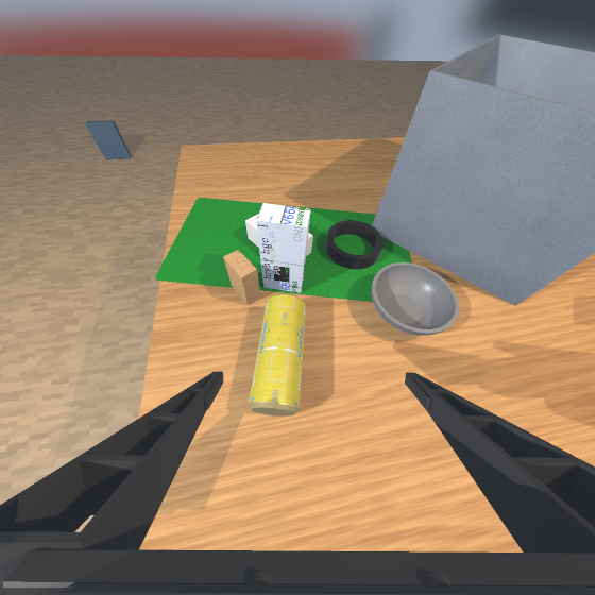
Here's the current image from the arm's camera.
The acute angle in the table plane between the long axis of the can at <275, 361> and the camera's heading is 0 deg.
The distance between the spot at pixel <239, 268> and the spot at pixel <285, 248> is 0.064 metres.
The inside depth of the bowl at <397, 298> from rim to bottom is 0.036 metres.
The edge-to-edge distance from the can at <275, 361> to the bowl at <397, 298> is 0.091 metres.
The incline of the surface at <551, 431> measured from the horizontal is 0 deg.
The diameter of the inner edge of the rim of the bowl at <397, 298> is 0.106 metres.
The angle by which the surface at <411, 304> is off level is 2 deg.
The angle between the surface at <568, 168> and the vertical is 0 deg.
